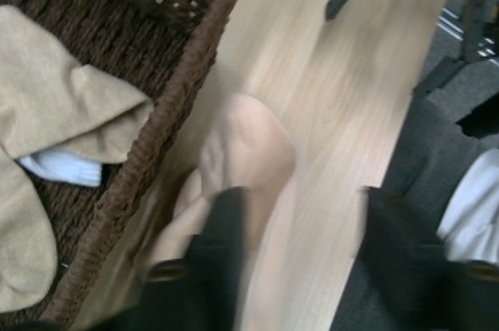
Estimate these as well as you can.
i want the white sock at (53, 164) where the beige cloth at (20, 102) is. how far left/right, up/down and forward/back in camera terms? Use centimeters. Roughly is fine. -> 1 left, 4 up, 1 back
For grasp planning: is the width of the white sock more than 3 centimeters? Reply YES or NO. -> NO
